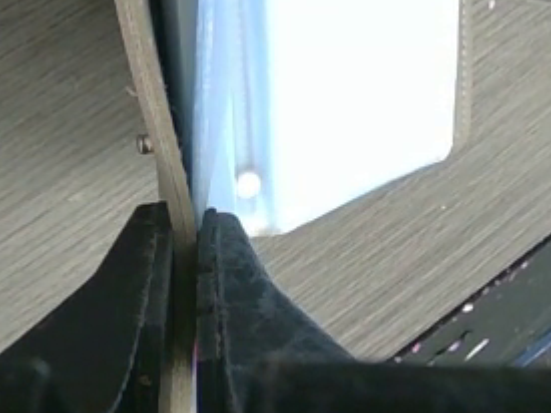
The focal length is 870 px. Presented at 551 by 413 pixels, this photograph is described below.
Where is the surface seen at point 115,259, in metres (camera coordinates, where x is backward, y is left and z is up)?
(-0.112, 0.021, -0.007)

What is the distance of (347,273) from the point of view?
1.031 ft

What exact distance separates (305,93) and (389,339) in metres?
0.172

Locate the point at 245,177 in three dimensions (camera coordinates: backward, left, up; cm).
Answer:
(-20.1, 0.7, 0.7)

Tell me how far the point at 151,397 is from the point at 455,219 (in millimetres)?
269

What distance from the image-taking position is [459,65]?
23.6 cm

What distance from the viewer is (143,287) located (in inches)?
4.01

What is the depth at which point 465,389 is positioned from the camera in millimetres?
36

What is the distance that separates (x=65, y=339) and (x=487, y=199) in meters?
0.273

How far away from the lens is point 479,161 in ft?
1.061

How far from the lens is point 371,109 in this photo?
21.7cm

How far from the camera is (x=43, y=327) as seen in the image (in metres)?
0.089

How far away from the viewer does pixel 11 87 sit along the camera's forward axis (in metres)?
0.202

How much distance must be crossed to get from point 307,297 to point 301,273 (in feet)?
0.042

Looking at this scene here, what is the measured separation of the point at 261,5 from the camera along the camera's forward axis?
186mm

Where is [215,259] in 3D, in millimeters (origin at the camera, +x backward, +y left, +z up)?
(-113, 8, -7)
